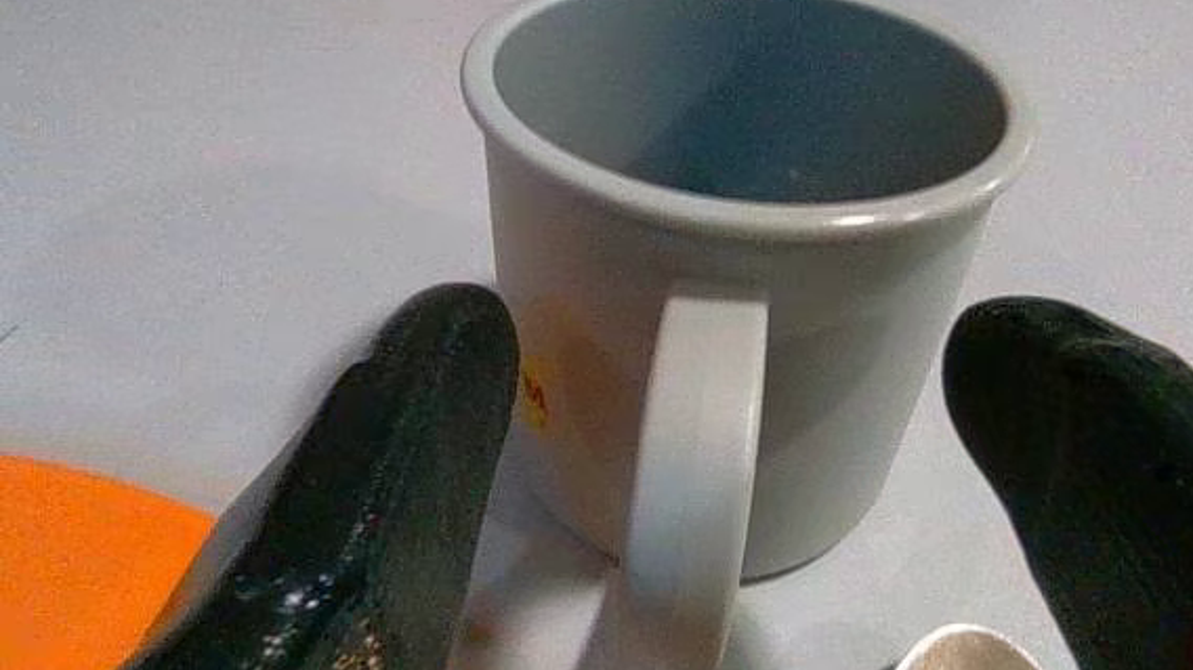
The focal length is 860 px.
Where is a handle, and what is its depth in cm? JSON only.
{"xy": [706, 381], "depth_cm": 9.4}
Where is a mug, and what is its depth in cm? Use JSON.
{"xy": [748, 177], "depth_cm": 17.6}
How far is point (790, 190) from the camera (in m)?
0.17
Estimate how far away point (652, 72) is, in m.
0.16
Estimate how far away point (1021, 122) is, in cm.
12.2
